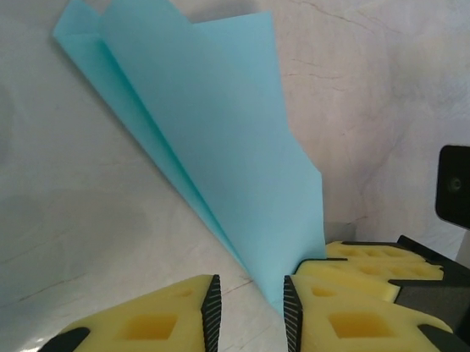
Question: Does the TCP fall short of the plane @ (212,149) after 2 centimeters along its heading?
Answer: Yes

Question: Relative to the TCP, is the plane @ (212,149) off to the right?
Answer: No

